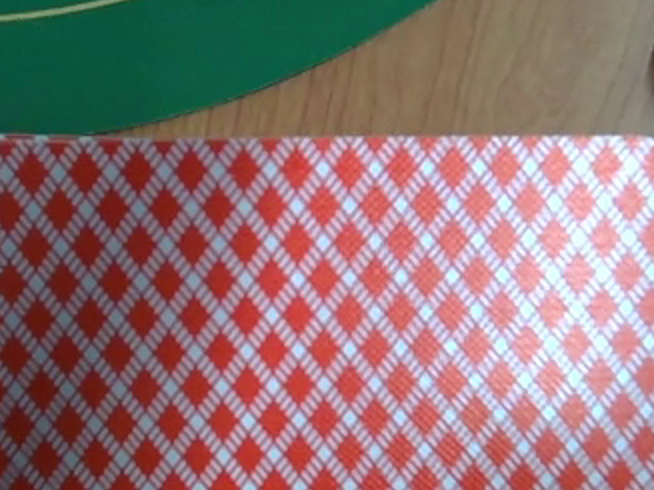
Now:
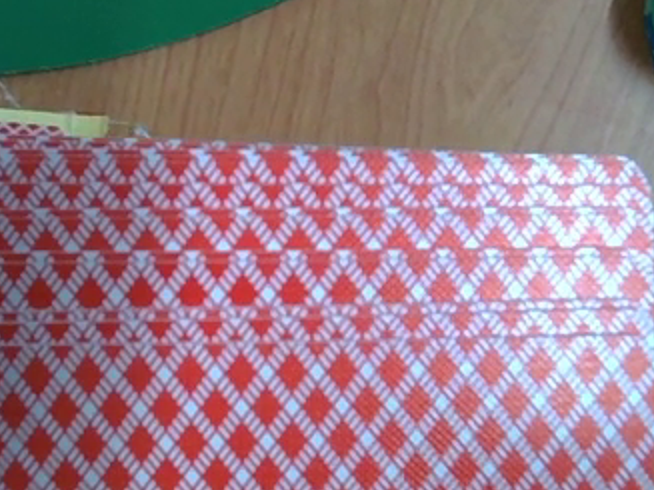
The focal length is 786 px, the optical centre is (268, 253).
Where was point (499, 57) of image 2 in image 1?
[537, 113]
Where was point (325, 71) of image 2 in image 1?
[363, 131]
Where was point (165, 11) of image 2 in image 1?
[205, 76]
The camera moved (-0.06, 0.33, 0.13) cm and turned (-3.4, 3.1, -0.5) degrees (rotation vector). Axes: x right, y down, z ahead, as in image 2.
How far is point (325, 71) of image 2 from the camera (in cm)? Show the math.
Match in image 1: (363, 131)
Lens distortion: small
With the camera's turn undone = (363, 131) rotated by (3.4, -3.1, 0.5) degrees = (322, 84)
Disparity in y = 84 - 71 = 13 px
Pixels from centre = 84 - 253 = -169 px
Depth = (focal length * move down - pixels from centre * move ahead) / disparity = (786 * 0.33 - (-169) * 0.13) / 13 = (259.38 - (-21.97)) / 13 = 281.35 / 13 = 21.6 cm
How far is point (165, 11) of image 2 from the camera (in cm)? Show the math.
Match in image 1: (205, 76)
Lens distortion: small
With the camera's turn undone = (205, 76) rotated by (3.4, -3.1, 0.5) degrees = (162, 24)
Disparity in y = 24 - 11 = 13 px
Pixels from centre = 24 - 253 = -229 px
Depth = (focal length * move down - pixels from centre * move ahead) / disparity = (786 * 0.33 - (-229) * 0.13) / 13 = (259.38 - (-29.77)) / 13 = 289.15 / 13 = 22.2 cm
